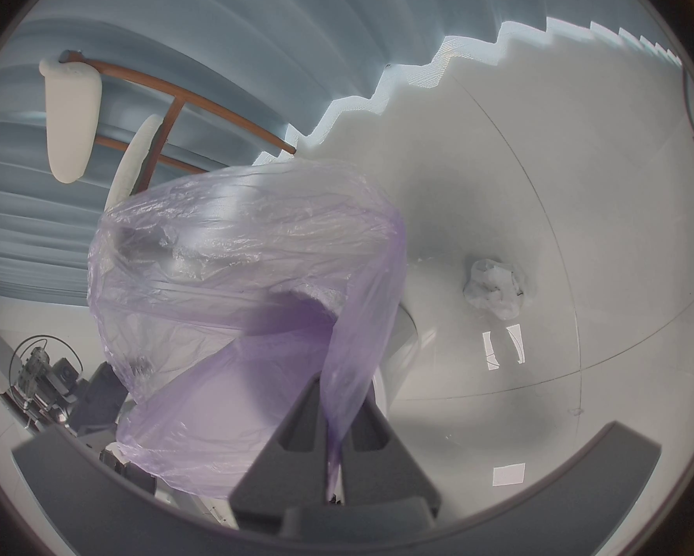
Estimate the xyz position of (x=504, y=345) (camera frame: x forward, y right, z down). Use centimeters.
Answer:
(28.6, 27.0, 11.6)

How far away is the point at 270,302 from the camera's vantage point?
144mm

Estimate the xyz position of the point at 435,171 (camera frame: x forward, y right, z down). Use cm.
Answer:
(36.3, 18.3, -21.5)

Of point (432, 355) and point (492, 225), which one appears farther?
point (432, 355)

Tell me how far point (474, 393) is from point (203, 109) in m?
0.880

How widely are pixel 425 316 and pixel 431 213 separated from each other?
19.6cm

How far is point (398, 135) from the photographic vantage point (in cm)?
41.0

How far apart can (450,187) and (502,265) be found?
195 millimetres

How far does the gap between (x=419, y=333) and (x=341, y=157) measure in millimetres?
472

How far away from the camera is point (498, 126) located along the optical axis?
289 millimetres

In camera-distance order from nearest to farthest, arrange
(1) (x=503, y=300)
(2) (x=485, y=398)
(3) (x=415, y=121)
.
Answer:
(1) (x=503, y=300)
(2) (x=485, y=398)
(3) (x=415, y=121)

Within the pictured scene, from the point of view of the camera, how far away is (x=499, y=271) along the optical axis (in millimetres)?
229

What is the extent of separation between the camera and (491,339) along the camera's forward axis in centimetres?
30.0

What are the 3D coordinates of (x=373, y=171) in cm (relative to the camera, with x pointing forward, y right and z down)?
(44.0, 6.4, -24.9)

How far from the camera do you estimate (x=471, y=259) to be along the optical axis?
326 mm

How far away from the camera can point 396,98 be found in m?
0.412

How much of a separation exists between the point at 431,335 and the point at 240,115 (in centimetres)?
73.6

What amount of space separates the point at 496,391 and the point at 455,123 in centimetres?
53.2

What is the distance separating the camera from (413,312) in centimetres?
37.7

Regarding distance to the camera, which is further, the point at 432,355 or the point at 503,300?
the point at 432,355

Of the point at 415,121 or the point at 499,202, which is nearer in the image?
the point at 499,202

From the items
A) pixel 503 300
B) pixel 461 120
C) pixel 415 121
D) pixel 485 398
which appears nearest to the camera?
pixel 503 300

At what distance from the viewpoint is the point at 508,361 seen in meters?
0.279
